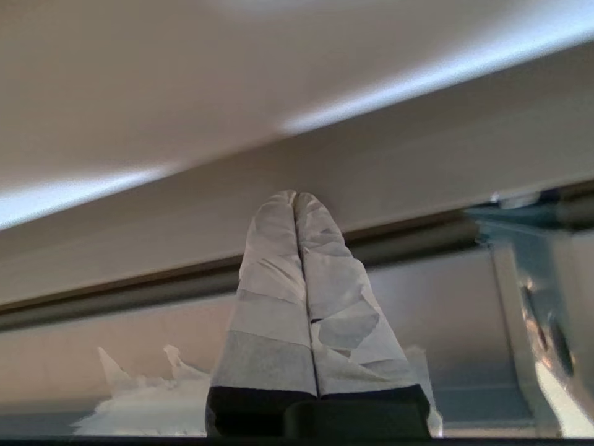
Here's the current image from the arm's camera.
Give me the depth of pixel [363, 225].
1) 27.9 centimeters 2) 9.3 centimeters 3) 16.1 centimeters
3) 16.1 centimeters
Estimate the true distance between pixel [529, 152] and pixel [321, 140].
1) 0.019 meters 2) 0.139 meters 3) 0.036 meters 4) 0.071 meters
4) 0.071 meters
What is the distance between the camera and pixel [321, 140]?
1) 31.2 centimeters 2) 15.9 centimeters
2) 15.9 centimeters
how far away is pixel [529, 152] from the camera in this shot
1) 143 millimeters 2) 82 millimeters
1) 143 millimeters
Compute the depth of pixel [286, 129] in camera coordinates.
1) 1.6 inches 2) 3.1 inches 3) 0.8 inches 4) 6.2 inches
4) 6.2 inches
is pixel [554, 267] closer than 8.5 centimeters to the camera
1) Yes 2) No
2) No
